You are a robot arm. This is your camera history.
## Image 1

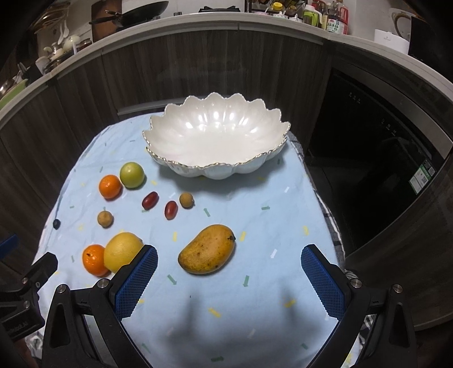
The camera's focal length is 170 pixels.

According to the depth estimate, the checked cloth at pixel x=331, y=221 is 25.4 cm from the camera.
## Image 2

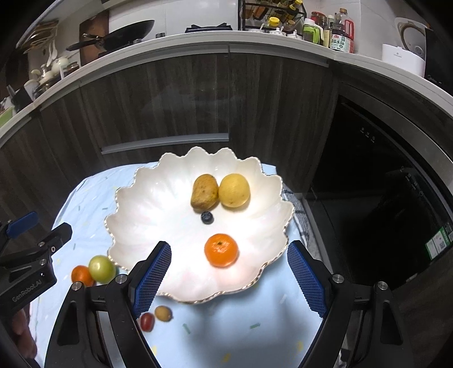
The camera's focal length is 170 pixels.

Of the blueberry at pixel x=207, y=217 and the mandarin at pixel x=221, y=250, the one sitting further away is the blueberry.
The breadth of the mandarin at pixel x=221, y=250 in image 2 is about 4.6 cm.
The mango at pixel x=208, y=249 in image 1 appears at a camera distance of 19.3 cm.
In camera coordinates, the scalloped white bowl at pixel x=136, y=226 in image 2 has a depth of 26.3 cm.
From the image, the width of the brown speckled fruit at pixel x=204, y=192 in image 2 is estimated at 4.5 cm.
